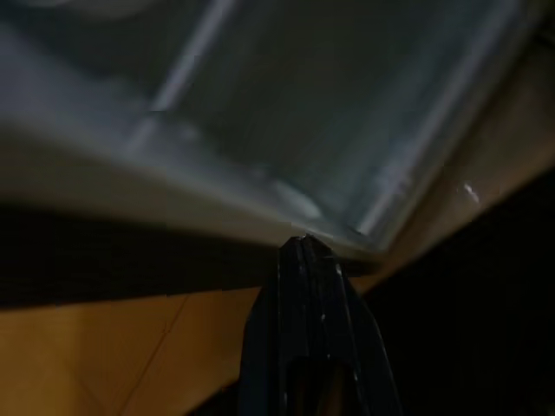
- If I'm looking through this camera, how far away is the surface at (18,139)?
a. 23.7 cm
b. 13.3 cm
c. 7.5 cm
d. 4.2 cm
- c
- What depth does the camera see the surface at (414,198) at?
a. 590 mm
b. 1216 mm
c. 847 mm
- a
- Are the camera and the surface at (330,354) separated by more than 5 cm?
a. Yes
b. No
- a
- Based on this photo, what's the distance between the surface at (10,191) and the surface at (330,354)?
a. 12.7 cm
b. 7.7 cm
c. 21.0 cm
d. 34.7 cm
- b
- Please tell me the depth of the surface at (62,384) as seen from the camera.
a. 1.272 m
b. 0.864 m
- b
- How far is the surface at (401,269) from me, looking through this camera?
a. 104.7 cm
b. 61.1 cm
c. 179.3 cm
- b
